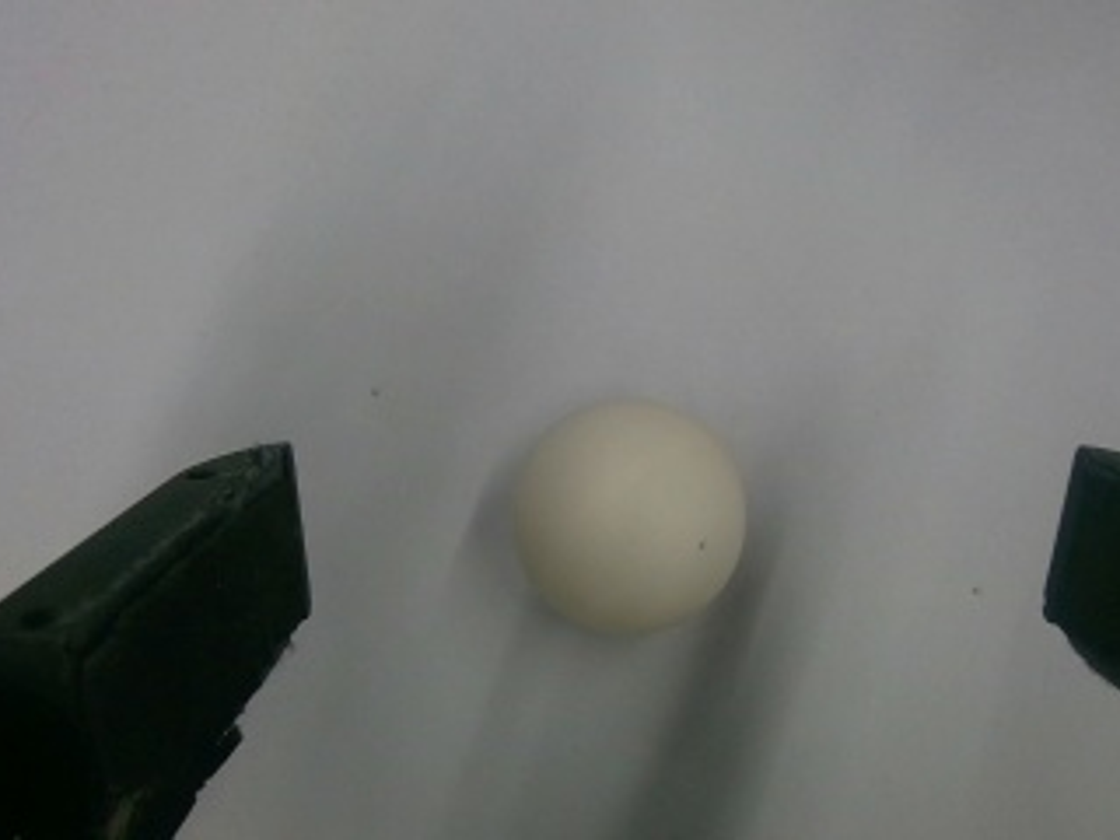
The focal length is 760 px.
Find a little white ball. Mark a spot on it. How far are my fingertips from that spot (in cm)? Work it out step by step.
Where the fingertips would meet: pixel (678, 463), depth ≈ 11.2 cm
Little white ball: pixel (628, 516), depth ≈ 11.2 cm
Forward = object depth - fingertip depth = 11.2 - 11.2 = 0.0 cm
Right of the fingertips ≈ -0.7 cm
Down from the fingertips ≈ 0.8 cm
Total distance = √(forward² + right² + down²) = √(0.0² + (-0.7)² + 0.8²) = 1.1 cm
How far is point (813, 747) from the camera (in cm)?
14.1
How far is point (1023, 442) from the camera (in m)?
0.150
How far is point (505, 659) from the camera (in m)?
0.146
